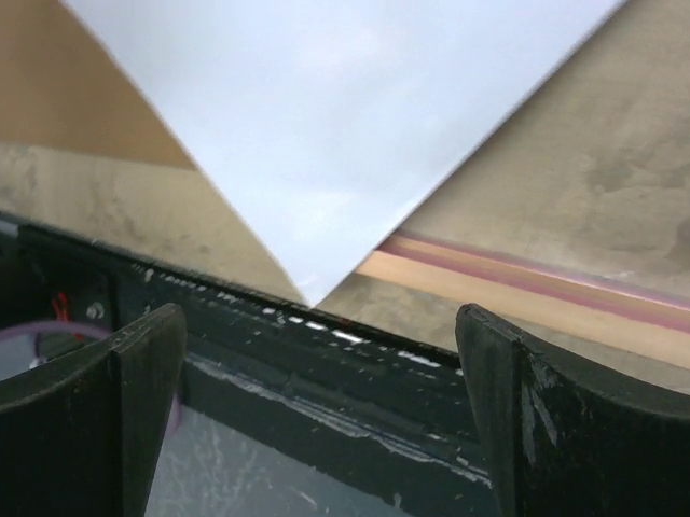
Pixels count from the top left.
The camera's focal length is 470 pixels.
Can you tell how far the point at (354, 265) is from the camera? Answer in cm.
24.1 cm.
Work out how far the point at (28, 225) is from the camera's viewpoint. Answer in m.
0.406 m.
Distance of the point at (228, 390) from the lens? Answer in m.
0.339 m.
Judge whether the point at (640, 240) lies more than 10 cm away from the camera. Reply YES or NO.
YES.
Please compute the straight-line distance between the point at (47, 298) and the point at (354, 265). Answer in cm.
29.8 cm.
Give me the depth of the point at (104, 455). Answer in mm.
91 mm.
